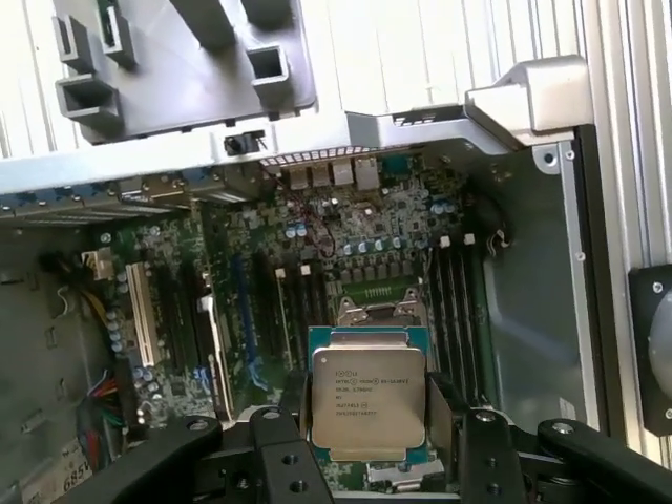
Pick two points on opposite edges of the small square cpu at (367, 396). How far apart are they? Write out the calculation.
Actual span: about 4.9 cm
Opposite edges: (366, 460), (369, 326)
Span in the image = sqrt((369 - 366)^2 + (460 - 326)^2) = 134 px
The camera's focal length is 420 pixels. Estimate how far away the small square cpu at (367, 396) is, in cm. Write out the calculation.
Depth = focal length * actual span / span in the image = 420 * 4.9 / 134 = 15.4 cm
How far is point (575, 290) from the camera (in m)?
0.204
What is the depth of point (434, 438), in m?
0.142
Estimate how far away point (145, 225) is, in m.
0.346
